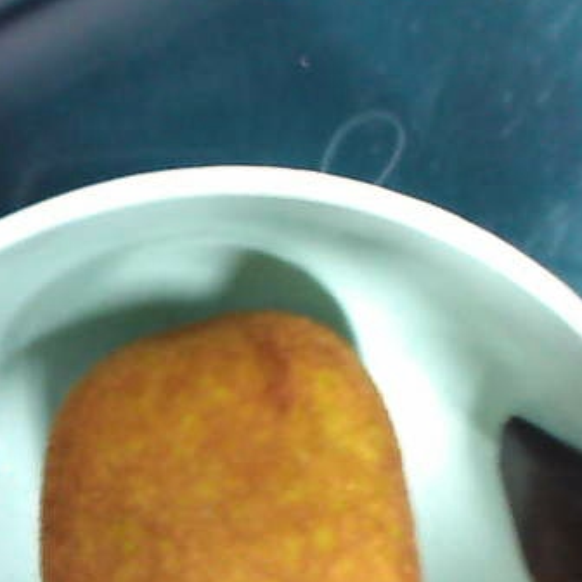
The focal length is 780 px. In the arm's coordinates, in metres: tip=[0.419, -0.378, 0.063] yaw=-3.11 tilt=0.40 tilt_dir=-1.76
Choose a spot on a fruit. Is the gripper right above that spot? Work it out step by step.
Fruit: at (234, 497)
Spot straight below the gripper: (255, 444)
Offset right in the image ~ -0.005 m
Offset up in the image ~ -0.002 m
Image right, in the arm's axes = (cos(yaw), sin(yaw)) = (cos(-3.11), sin(-3.11)) = (-1.000, -0.032)
Image up, in the arm's axes = (-sin(yaw), cos(yaw)) = (0.032, -1.000)
Move = offset right * image right + offset up * image up = -0.005 * (-1.000, -0.032) + (-0.002) * (0.032, -1.000) = (0.005, 0.002) m
New position = tip + move = (0.419, -0.378) + (0.005, 0.002) = (0.424, -0.376) m
Length of the move = sqrt(0.005**2 + 0.002**2) = 0.005 m
Lined up (within 0.02 m)? 0.005 < 0.02, so yes
